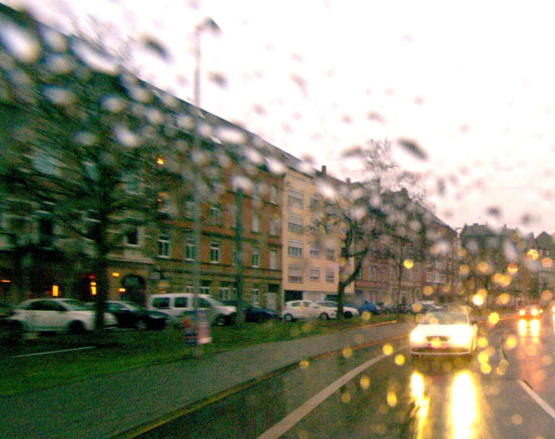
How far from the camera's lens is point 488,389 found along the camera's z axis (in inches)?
276

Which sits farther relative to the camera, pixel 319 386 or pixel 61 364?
pixel 61 364

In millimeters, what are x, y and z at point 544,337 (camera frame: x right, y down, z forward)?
(11736, 4937, 16072)

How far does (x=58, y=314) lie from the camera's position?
19.0 meters

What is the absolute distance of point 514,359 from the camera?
1040cm

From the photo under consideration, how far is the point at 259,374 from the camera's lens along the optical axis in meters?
9.75

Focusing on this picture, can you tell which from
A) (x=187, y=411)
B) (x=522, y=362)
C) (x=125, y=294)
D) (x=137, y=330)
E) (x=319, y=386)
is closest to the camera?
(x=187, y=411)

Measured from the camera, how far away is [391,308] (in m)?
53.7

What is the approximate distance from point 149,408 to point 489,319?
36115 mm

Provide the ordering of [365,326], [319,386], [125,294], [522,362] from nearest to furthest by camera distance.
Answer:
[319,386] → [522,362] → [365,326] → [125,294]

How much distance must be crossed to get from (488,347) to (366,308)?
1963 cm

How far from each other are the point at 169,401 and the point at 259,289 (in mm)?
35932

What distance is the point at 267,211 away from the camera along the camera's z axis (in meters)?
45.2

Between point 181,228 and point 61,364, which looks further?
point 181,228

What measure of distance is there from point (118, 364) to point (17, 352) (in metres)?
3.58

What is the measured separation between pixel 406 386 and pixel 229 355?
642 centimetres

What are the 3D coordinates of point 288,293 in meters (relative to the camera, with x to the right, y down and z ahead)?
(1.39, 7.64, 46.19)

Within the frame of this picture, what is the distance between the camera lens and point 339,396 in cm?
747

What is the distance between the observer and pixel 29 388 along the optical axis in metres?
8.81

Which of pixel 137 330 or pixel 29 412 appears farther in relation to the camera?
pixel 137 330

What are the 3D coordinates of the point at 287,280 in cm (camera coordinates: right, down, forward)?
(134, 628, 4589)

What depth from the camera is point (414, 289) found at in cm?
6679

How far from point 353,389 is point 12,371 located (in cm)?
761
